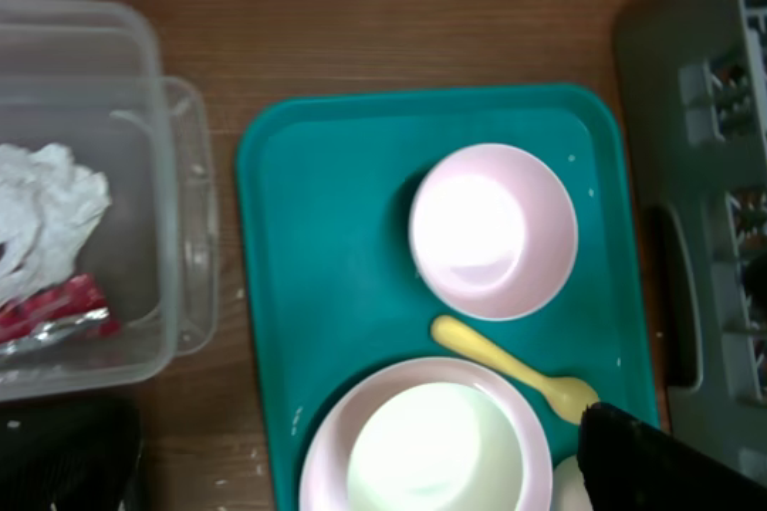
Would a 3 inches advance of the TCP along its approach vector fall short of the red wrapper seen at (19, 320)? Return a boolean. True
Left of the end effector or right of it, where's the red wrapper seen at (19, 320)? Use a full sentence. The side of the gripper that the red wrapper seen at (19, 320) is on is the left.
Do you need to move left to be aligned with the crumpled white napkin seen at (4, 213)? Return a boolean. True
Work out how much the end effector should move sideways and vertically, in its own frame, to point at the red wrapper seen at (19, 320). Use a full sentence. The in-plane displacement from the gripper axis to the red wrapper seen at (19, 320) amounts to 7.8 inches left and 3.1 inches down.
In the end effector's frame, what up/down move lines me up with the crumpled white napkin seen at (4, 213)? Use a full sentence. In the gripper's own frame, the vertical correction needed to align with the crumpled white napkin seen at (4, 213) is 0.9 inches down.
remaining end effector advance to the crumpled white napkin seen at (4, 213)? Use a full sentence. Along where the gripper points, the separation between its tips and the crumpled white napkin seen at (4, 213) is 7.2 inches.
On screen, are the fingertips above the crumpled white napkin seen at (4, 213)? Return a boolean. False.
